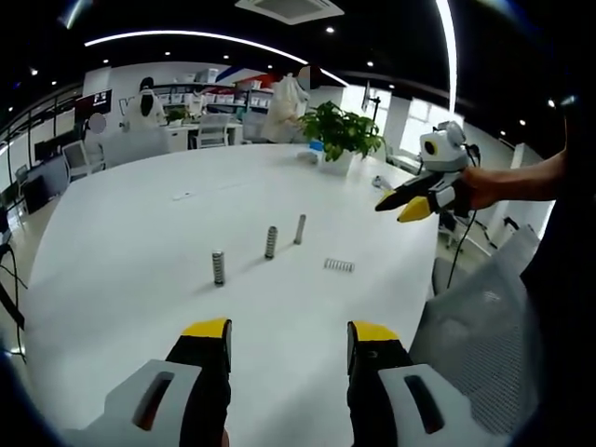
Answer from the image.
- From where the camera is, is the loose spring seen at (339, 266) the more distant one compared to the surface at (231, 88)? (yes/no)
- No.
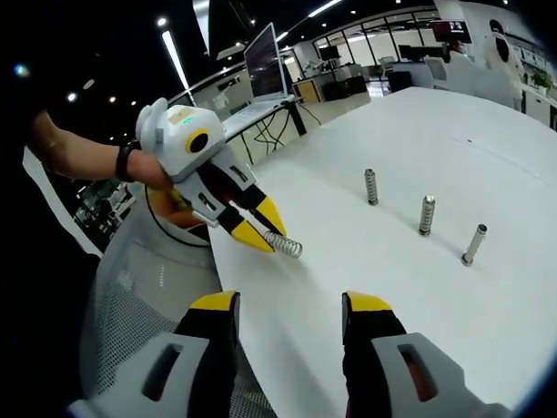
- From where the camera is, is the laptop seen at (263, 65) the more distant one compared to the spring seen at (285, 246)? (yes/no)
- Yes.
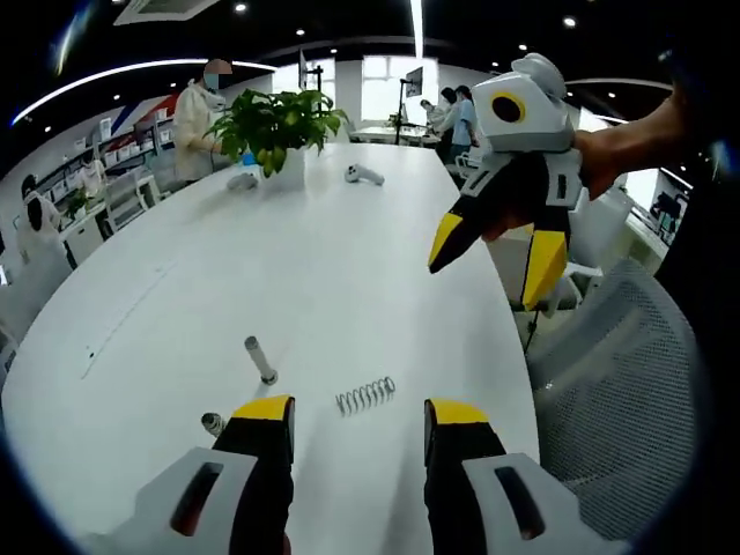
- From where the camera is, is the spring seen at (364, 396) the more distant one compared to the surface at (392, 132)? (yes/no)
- No.
